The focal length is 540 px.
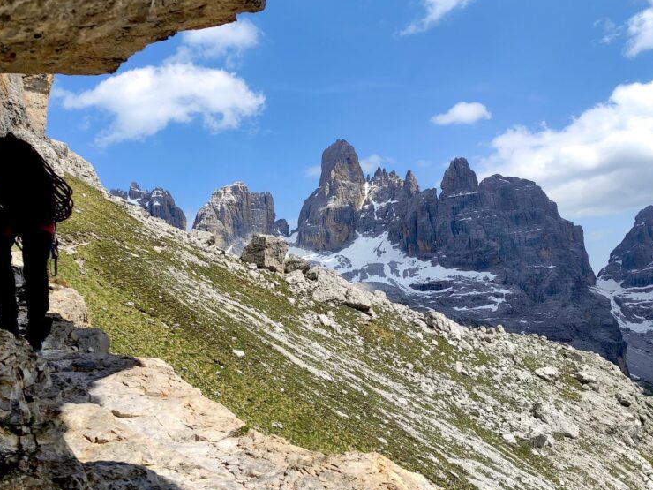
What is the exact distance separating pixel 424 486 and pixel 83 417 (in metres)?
6.10

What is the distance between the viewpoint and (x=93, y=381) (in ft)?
34.9

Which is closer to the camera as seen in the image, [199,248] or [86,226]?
[86,226]

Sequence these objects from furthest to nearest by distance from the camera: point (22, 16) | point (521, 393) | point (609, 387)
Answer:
point (609, 387), point (521, 393), point (22, 16)

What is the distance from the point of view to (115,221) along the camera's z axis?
159 ft

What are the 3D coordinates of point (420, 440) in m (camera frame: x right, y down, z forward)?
(6.24, 12.99, 36.03)

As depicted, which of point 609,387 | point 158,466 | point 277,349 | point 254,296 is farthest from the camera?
point 609,387

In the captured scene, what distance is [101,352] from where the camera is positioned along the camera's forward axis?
13934 mm

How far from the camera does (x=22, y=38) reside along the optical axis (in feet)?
38.0

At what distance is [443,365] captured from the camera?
5821cm

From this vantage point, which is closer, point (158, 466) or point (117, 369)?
point (158, 466)

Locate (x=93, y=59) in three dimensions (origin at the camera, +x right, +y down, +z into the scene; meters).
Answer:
(-6.41, -5.08, 14.56)

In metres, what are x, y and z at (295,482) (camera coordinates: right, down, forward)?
(-0.50, 3.77, 8.53)

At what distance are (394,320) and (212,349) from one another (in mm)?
40303

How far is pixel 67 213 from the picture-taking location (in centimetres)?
1076

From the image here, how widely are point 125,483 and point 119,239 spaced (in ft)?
126

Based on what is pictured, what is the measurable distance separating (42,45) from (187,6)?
12.2 ft

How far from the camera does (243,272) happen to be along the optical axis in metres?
55.4

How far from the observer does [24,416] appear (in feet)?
22.0

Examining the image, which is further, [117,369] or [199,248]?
[199,248]

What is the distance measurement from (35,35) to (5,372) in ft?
27.2

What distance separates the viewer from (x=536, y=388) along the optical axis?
65352mm

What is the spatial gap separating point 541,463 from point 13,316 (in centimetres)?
4720
